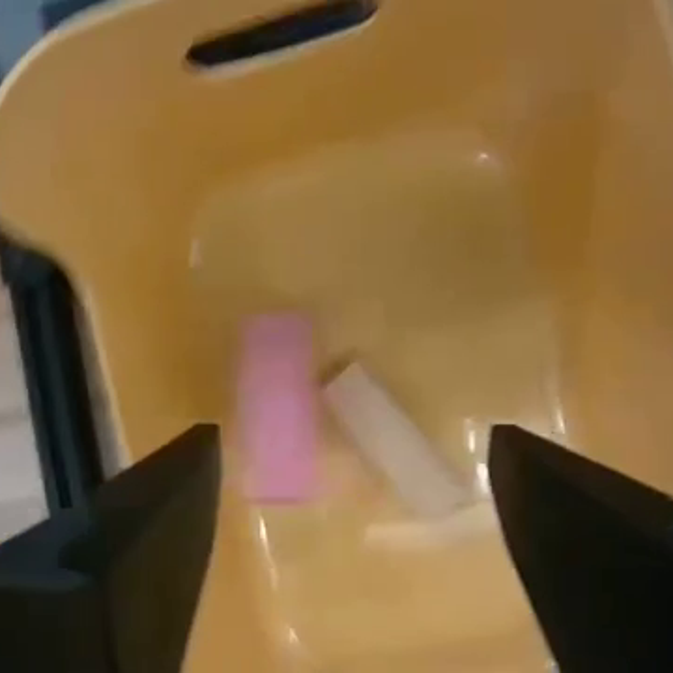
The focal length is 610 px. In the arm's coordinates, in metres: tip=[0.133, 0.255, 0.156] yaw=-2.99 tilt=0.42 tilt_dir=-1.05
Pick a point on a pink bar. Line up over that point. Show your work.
Pink bar: pixel (279, 389)
Where the gripper would land: (385, 402)
Gap right in the picture ≈ -0.046 m
Gap up in the picture ≈ 0.005 m
Picture right, in the arm's axes = (cos(yaw), sin(yaw)) = (cos(-2.99), sin(-2.99)) = (-0.989, -0.151)
Picture up, in the arm's axes = (-sin(yaw), cos(yaw)) = (0.151, -0.989)
Move = gap right * picture right + gap up * picture up = -0.046 * (-0.989, -0.151) + 0.005 * (0.151, -0.989) = (0.046, 0.002) m
Target = tip + move = (0.133, 0.255) + (0.046, 0.002) = (0.179, 0.257) m
Distance to move = sqrt(0.046^2 + 0.002^2) = 0.046 m
Already lined up (within 0.02 m)? 0.046 >= 0.02, so no
